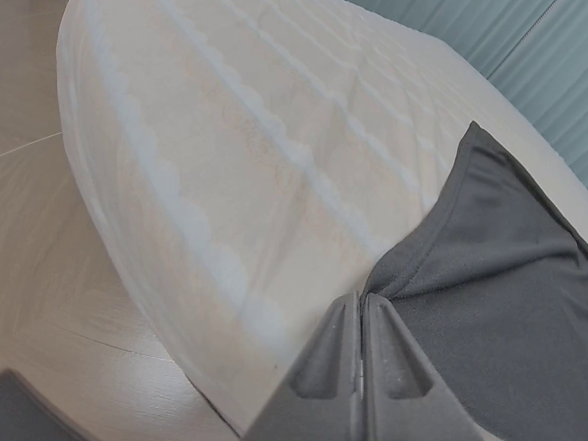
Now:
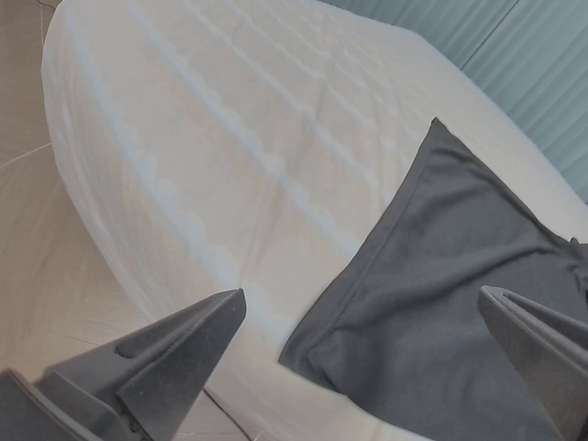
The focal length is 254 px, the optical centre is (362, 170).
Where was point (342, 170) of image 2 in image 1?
[377, 166]
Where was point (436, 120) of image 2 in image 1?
[473, 123]
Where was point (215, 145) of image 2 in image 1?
[230, 126]
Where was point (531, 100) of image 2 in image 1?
[558, 113]
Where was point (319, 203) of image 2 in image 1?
[351, 202]
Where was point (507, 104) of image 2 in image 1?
[533, 116]
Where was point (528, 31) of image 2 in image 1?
[556, 41]
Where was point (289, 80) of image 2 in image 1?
[318, 67]
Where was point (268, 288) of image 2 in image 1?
[285, 305]
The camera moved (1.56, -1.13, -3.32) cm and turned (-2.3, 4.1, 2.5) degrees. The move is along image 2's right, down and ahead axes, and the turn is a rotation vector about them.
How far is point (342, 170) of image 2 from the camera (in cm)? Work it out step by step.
In image 1: (377, 166)
Lens distortion: small
With the camera's turn undone = (377, 166) rotated by (2.3, -4.1, -2.5) degrees = (358, 156)
Parallax in x = 358 - 342 = 16 px
Pixels from centre = 358 - 362 = -4 px
Depth = (focal length * move right - pixels from centre * move ahead) / parallax = (254 * 1.56 - (-4) * (-3.32)) / 16 = (396.24 - 13.28) / 16 = 382.96 / 16 = 23.9 cm
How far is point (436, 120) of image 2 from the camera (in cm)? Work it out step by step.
In image 1: (473, 123)
Lens distortion: too large to triangulate
Estimated depth: about 43.1 cm
